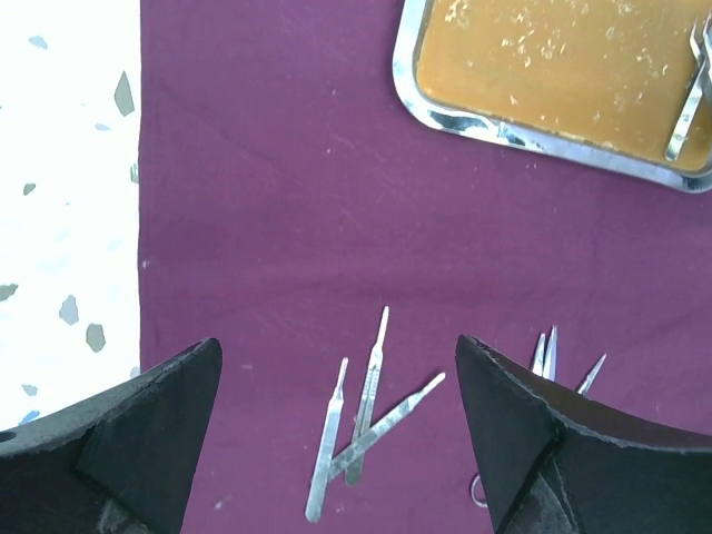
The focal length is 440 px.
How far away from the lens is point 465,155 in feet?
0.95

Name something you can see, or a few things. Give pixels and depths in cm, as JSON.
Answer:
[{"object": "tray", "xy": [488, 132], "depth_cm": 28.0}]

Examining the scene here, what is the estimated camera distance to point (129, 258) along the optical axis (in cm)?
27.4

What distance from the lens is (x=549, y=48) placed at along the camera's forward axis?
0.934 feet

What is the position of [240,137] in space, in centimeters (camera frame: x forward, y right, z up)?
(26.9, -7.6, 8.3)

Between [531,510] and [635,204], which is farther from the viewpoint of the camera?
[635,204]

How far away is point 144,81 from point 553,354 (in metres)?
0.33

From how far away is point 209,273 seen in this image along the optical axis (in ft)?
0.92

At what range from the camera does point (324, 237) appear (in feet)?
0.94

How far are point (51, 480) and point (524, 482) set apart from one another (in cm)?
8.6

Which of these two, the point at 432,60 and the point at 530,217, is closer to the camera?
the point at 432,60

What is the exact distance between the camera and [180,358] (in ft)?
0.39

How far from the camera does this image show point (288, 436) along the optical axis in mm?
305

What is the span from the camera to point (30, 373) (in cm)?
27.7

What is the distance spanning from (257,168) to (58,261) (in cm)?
13.8

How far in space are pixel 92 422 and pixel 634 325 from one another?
14.09 inches

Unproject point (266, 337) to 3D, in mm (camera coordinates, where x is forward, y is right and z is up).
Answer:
(292, -65, -45)

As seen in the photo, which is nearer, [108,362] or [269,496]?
[108,362]
